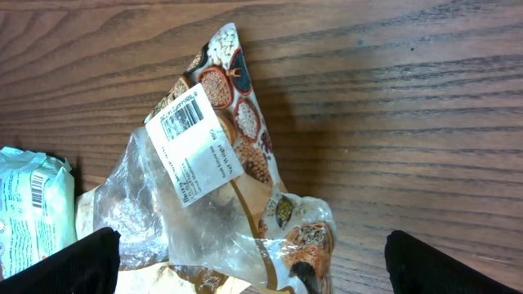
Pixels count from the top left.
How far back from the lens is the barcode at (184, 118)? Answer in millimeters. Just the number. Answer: 129
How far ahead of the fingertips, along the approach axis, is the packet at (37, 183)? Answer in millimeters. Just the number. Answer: 92
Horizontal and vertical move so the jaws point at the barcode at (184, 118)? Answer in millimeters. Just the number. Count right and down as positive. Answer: [-36, -30]
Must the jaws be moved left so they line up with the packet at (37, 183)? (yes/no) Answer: yes
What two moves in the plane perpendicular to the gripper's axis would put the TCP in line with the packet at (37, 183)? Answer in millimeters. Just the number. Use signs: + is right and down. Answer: [-164, 34]
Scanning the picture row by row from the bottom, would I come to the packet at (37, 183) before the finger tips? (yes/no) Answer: no
